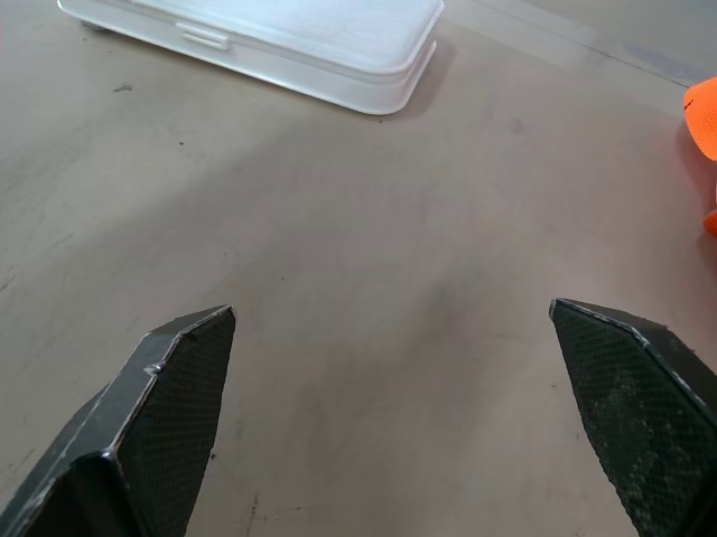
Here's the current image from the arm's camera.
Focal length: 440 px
From the lens, the white box located at x=269, y=38 is about 0.189m away.
Looking at the spot at pixel x=569, y=350 and the spot at pixel x=469, y=318, the camera sits closer to the spot at pixel x=569, y=350.
Looking through the camera, the spot at pixel x=18, y=395 is about 0.114m away.
Looking through the camera, the spot at pixel x=634, y=124 is about 0.213m away.
From the lens, the spot at pixel x=199, y=205 is about 0.158m away.
